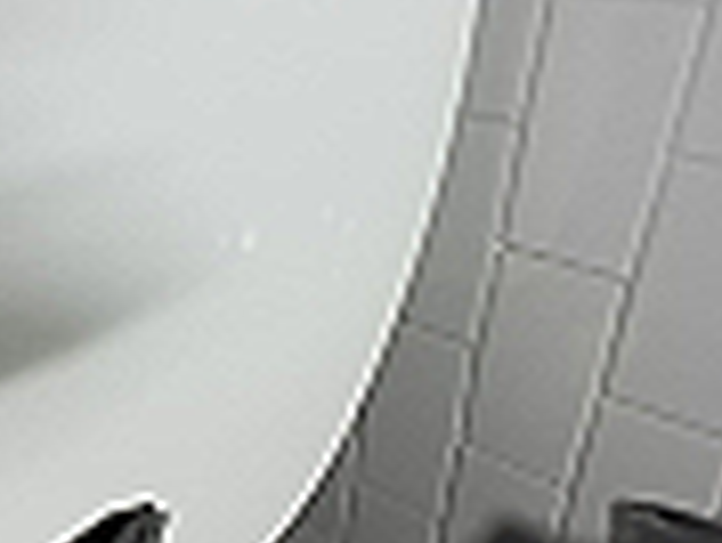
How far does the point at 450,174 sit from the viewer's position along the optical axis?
488 millimetres

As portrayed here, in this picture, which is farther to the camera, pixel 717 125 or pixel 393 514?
pixel 393 514

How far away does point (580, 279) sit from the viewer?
0.467 metres

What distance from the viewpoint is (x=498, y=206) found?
0.477m

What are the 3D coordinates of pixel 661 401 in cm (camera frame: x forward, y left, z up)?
(46.7, -17.6, -7.7)

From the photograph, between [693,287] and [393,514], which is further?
[393,514]

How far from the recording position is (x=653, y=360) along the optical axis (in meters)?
0.462

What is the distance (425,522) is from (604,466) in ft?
0.525

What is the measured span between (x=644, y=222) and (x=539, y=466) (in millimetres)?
186

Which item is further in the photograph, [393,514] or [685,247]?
[393,514]

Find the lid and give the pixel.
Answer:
(77, 149)

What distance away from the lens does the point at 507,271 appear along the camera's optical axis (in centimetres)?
49.0

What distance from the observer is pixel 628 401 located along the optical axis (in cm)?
47.7

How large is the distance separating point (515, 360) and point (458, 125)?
16.1 centimetres

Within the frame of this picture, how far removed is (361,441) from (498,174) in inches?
10.08

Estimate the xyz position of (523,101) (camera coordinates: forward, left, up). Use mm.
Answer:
(449, -95, 102)

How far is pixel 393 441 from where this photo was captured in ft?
1.923

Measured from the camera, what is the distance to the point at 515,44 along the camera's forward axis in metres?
0.441
